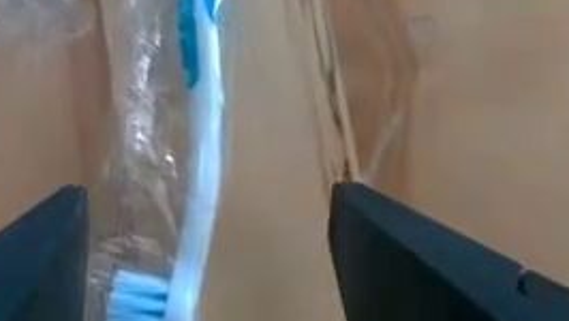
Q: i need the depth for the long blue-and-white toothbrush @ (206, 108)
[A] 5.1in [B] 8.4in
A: [A] 5.1in
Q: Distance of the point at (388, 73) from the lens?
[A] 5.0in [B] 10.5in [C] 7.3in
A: [A] 5.0in
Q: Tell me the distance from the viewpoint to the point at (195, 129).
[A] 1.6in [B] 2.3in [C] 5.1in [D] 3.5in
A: [C] 5.1in
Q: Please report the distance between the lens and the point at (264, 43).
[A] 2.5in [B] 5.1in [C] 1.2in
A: [B] 5.1in
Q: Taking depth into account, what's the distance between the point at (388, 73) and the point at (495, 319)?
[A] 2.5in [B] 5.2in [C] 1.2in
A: [A] 2.5in
